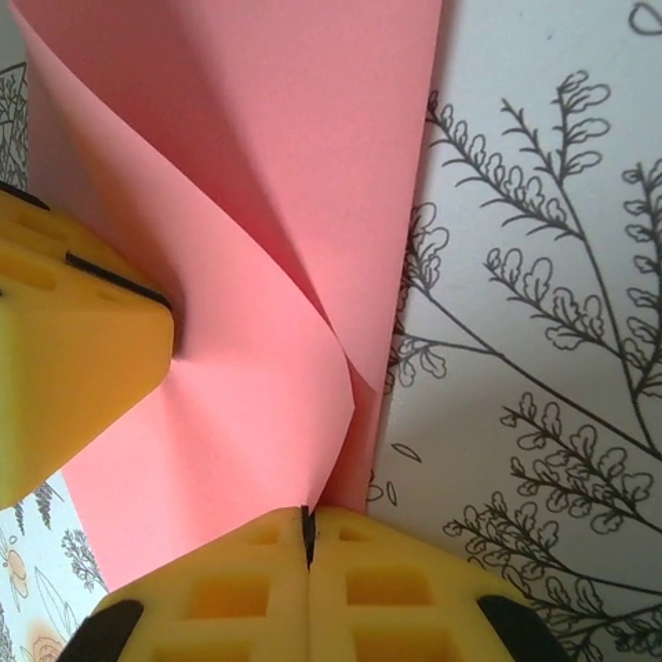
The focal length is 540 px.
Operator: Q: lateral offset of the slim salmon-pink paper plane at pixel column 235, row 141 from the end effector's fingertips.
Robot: Left by 12 millimetres
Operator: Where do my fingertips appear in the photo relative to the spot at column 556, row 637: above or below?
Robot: Above
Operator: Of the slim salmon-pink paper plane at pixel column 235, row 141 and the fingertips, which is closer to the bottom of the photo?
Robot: The fingertips
